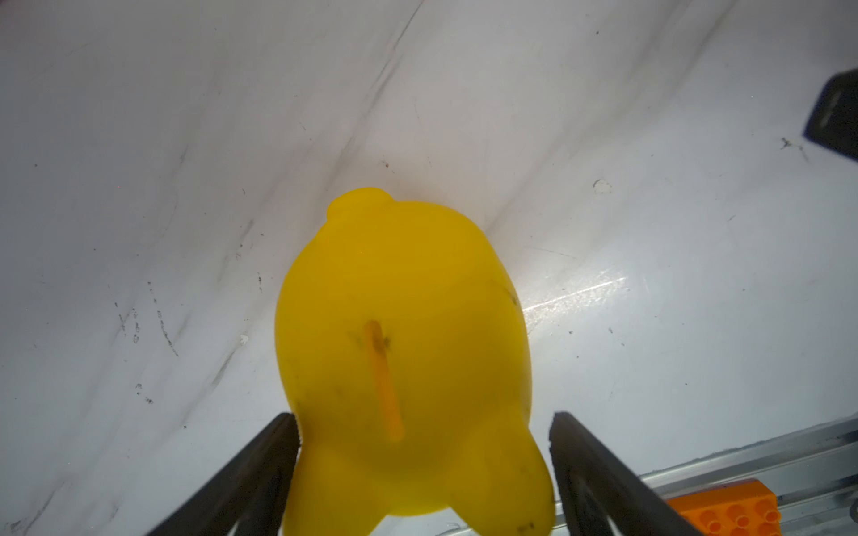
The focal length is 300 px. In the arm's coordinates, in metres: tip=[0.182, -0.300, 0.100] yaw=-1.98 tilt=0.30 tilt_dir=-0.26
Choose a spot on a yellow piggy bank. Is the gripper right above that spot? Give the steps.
Yellow piggy bank: pixel (391, 423)
Spot straight below the gripper: (425, 431)
Gap right in the picture ≈ -0.009 m
Gap up in the picture ≈ 0.009 m
Picture right, in the arm's axes = (cos(yaw), sin(yaw)) = (cos(-1.98), sin(-1.98)) = (-0.398, -0.917)
Picture up, in the arm's axes = (-sin(yaw), cos(yaw)) = (0.917, -0.398)
Move = gap right × picture right + gap up × picture up = -0.009 × (-0.398, -0.917) + 0.009 × (0.917, -0.398) = (0.012, 0.005) m
Target = tip + move = (0.182, -0.300) + (0.012, 0.005) = (0.194, -0.295) m
Distance to move = √(0.012² + 0.005²) = 0.013 m
Lined up (within 0.02 m)? 0.013 < 0.02, so yes
